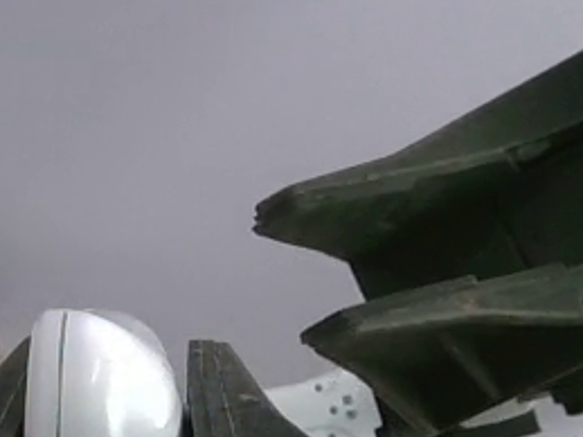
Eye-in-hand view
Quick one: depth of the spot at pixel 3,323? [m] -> 0.816 metres
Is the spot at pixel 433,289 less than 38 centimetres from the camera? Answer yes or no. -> yes
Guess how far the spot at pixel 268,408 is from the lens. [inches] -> 4.3 inches
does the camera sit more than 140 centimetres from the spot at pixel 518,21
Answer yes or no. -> no
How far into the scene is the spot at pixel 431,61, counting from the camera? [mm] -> 822 millimetres
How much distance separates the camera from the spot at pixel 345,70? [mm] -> 813 millimetres
